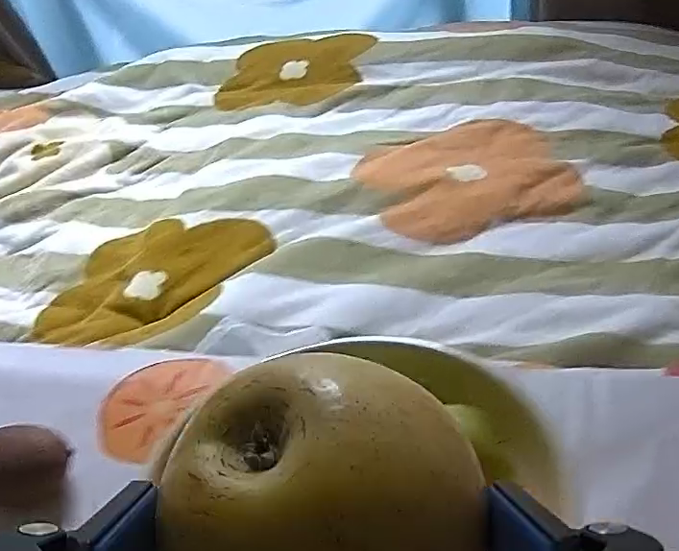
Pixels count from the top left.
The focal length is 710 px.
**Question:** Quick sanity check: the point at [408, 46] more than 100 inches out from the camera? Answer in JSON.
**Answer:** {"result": false}

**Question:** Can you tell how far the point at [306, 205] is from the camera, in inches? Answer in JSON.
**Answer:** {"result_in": 35.0}

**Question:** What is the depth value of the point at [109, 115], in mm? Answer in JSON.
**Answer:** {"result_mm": 1245}

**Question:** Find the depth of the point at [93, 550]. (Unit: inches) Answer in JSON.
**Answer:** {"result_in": 4.0}

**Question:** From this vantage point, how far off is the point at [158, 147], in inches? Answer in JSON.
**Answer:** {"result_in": 44.6}

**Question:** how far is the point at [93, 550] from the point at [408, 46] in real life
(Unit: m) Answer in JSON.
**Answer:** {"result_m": 1.200}

